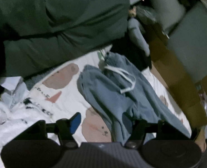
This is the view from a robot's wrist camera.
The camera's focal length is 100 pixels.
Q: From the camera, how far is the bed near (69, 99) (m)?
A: 0.431
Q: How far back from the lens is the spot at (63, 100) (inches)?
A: 16.4
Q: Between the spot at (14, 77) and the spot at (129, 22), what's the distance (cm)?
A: 71.1
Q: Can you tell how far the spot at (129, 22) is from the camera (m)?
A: 0.575
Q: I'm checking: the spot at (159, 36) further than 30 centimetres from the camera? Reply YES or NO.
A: YES.
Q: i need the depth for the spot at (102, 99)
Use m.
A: 0.437
